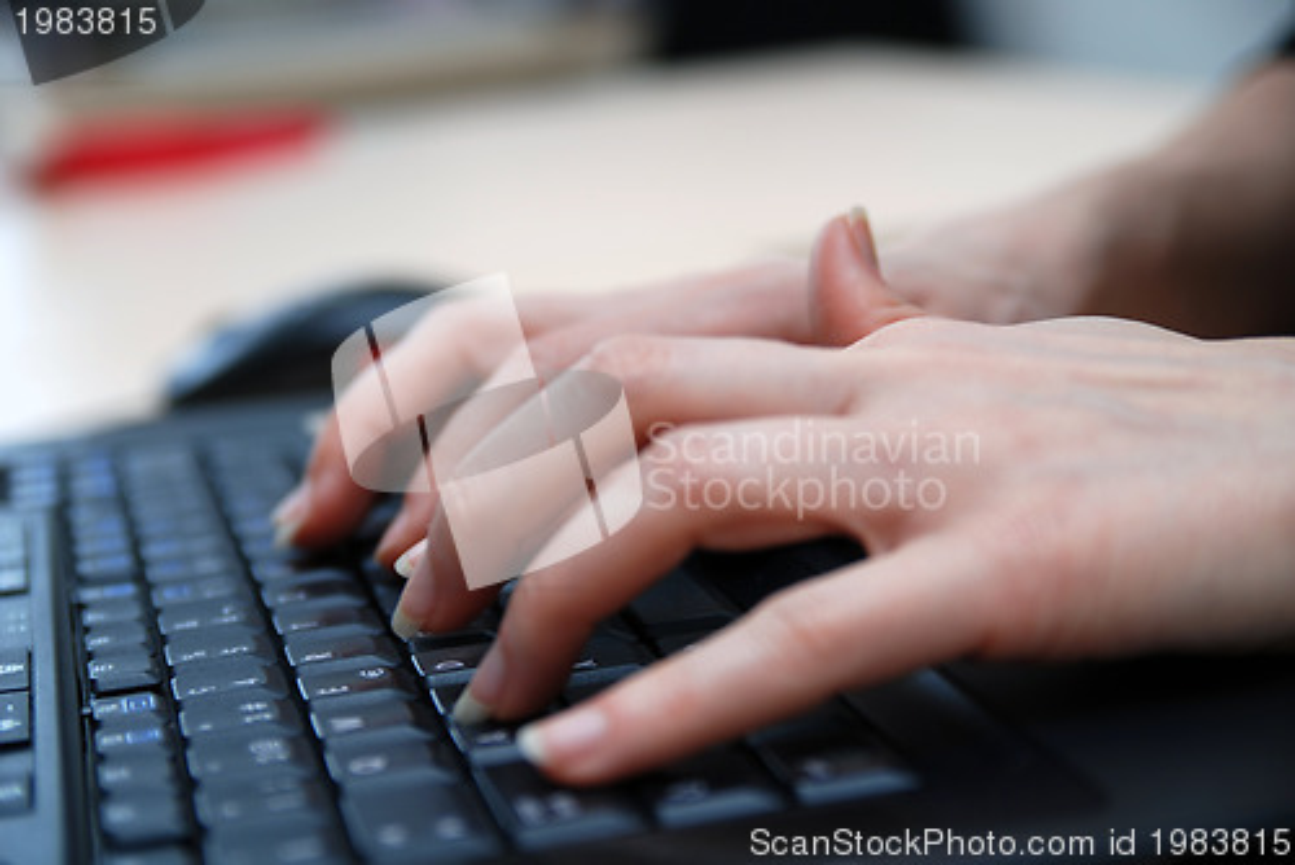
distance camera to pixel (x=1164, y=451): 333 millimetres.
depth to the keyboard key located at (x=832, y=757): 315 millimetres.
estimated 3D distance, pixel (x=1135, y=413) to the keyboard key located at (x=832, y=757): 71 millimetres.
